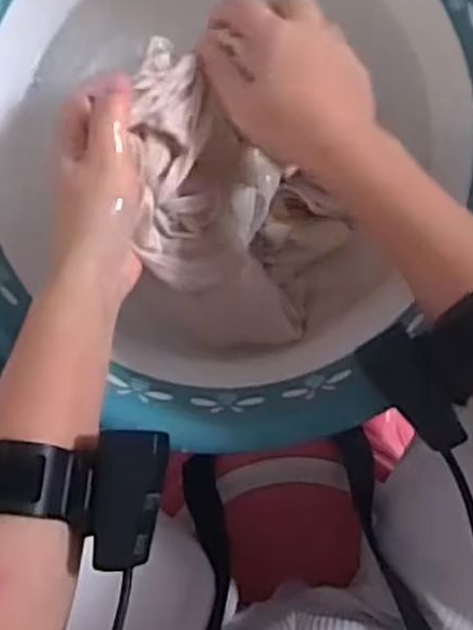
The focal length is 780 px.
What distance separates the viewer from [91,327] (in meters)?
0.414

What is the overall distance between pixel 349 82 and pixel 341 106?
2.8 cm

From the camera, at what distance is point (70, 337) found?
40.7 cm

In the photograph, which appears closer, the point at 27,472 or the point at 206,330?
the point at 27,472

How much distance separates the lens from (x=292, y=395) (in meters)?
0.485

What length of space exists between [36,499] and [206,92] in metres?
0.251

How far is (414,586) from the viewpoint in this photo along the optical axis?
0.487 metres

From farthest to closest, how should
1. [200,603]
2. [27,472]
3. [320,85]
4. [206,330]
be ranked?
[206,330] > [200,603] > [320,85] > [27,472]

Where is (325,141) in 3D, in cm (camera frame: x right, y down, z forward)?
(4.7, -9.3, 41.4)

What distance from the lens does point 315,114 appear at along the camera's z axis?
41.6 cm

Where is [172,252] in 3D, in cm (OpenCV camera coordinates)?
(-3.8, -3.7, 46.6)

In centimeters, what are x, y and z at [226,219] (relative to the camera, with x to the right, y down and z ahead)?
(-0.7, -6.1, 49.9)

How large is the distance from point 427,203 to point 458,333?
7.0 centimetres

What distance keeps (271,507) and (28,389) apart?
271 millimetres

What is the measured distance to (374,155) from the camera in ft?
1.346

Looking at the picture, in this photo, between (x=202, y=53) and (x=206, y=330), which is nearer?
(x=202, y=53)

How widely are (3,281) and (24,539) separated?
6.61 inches

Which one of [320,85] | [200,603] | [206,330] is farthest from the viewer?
[206,330]

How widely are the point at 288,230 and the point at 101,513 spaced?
0.238m

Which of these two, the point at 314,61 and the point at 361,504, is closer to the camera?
the point at 314,61

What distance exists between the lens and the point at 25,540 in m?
0.379

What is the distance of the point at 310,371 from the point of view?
0.518m

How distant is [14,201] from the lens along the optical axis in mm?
551
